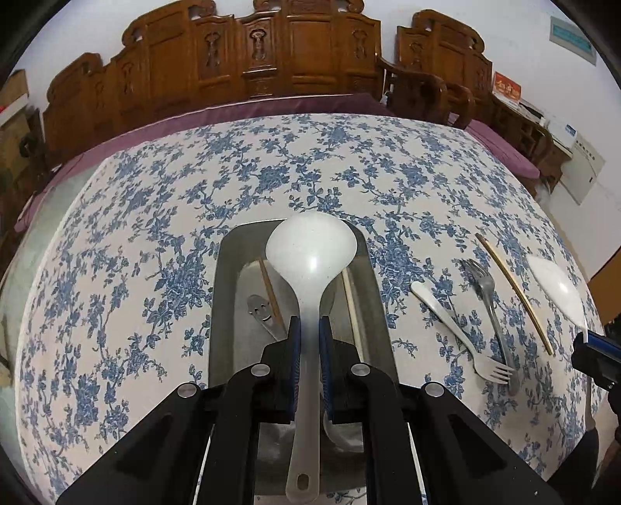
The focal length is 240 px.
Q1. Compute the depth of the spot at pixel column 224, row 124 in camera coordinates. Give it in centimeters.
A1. 46.8 cm

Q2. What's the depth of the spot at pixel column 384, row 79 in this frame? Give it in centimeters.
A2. 84.3 cm

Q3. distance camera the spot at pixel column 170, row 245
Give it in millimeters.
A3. 258 mm

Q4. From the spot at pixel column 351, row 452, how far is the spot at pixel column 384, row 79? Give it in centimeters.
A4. 128.8 cm

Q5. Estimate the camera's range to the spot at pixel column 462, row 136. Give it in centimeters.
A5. 51.2 cm

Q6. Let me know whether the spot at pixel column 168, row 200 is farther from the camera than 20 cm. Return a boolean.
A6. true

